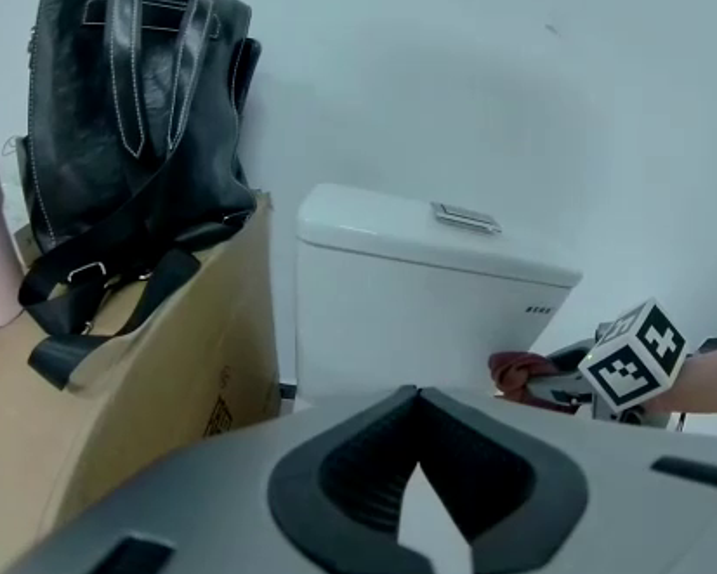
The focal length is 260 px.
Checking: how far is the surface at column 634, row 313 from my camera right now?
About 16.4 cm.
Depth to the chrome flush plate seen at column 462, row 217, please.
About 27.8 cm.
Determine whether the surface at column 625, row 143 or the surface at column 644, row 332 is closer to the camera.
The surface at column 644, row 332.
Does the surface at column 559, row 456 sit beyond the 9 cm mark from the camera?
No.
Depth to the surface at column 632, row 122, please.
About 27.2 cm.
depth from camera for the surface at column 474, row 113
About 33.3 cm.
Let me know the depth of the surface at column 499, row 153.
About 36.3 cm.
